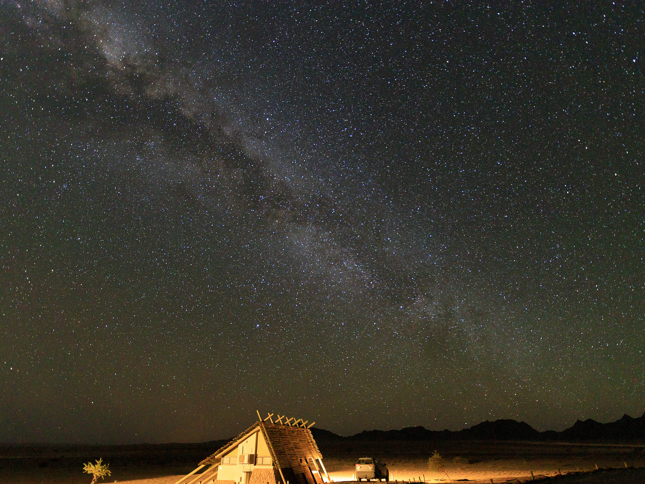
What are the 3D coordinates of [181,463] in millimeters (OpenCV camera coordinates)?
(-21811, 34619, 71548)

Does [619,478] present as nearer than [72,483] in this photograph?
Yes

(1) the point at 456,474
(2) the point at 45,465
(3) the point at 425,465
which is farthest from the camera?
(2) the point at 45,465

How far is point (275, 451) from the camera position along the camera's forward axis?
1151 inches

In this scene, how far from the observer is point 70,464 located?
238ft

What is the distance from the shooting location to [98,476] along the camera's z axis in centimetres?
5007

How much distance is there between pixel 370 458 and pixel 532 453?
51922mm

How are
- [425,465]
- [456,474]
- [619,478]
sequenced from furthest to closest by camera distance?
[425,465] > [456,474] > [619,478]

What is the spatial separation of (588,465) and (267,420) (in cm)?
3423

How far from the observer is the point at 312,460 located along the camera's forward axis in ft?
110

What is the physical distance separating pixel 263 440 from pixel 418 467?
28.5 metres

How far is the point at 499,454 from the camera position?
70472 mm

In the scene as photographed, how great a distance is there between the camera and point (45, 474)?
55.3 metres

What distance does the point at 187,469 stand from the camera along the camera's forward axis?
5919cm

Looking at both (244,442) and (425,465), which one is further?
(425,465)

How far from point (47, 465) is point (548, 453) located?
74.5 metres

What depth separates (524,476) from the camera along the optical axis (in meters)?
37.9

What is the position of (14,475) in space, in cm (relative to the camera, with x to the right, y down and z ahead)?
(-3709, 2849, 5512)

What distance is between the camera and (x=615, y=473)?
3244 centimetres

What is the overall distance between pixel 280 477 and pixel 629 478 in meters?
20.1

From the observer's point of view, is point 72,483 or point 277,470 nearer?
point 277,470

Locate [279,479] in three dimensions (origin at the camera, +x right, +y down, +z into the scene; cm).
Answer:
(-265, 1442, 2808)

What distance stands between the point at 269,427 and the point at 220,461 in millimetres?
3865
